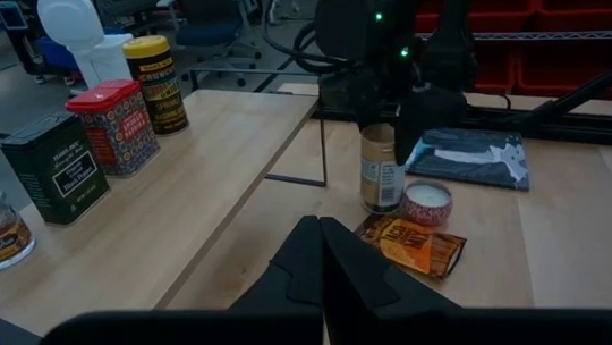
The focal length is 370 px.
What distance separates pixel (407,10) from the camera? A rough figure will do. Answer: 384 mm.
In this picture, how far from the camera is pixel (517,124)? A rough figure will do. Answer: 647 mm.
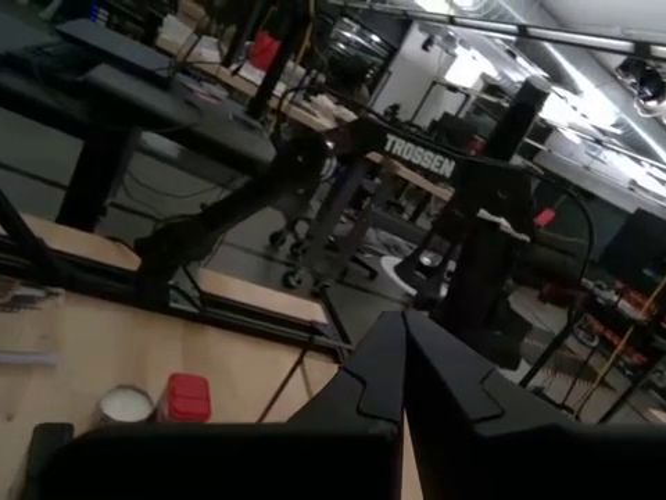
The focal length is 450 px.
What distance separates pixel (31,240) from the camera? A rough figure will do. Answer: 653 mm.
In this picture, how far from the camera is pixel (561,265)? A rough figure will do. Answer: 477 mm.
